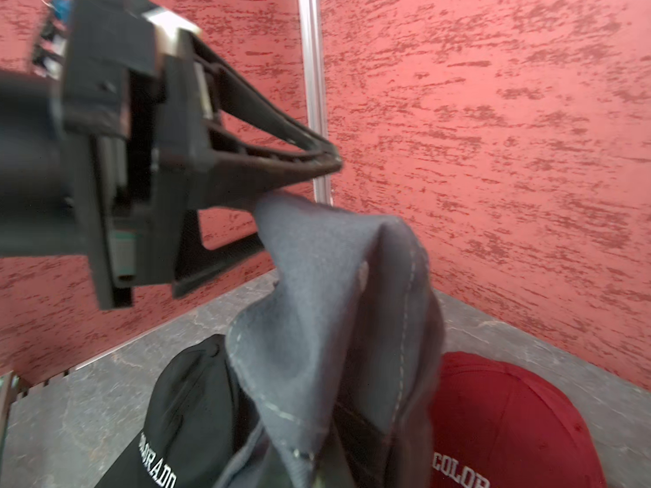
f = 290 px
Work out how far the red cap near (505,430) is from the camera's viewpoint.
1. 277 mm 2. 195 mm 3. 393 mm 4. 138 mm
1. 277 mm
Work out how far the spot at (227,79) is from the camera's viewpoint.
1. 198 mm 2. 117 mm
2. 117 mm
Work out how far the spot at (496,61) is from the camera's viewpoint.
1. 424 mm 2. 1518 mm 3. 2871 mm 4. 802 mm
1. 424 mm
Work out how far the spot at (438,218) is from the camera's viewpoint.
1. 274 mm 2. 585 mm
2. 585 mm
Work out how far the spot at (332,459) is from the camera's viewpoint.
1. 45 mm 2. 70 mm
2. 70 mm
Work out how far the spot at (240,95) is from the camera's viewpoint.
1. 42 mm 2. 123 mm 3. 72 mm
2. 123 mm
